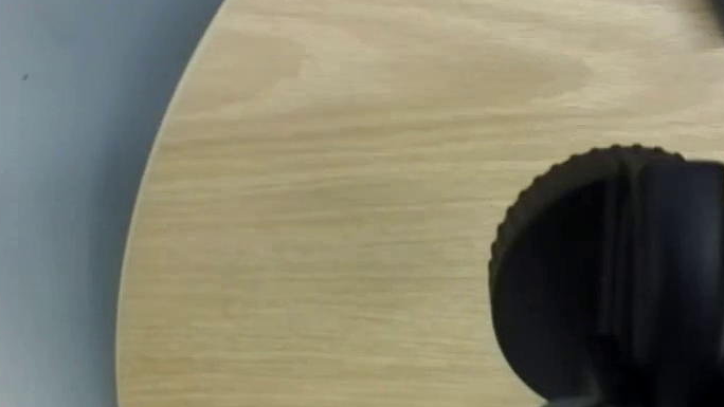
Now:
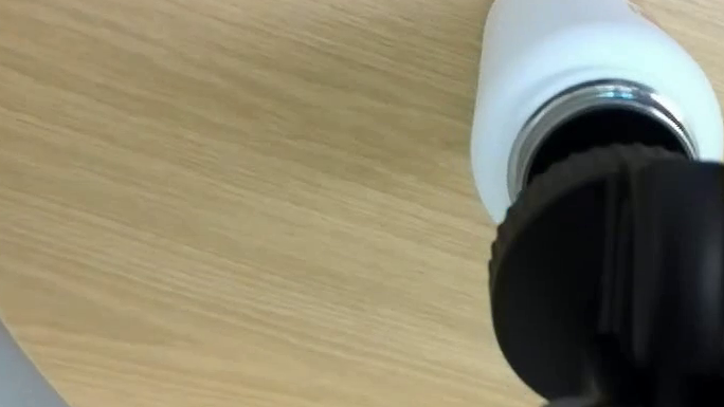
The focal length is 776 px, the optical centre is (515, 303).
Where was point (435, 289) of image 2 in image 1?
out of view
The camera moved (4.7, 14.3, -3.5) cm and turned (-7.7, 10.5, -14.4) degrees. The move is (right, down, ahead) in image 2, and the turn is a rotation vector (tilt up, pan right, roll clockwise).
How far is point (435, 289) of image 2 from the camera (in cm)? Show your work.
Same point in image 1: out of view, so can't triangulate
Depth ≈ 52.3 cm
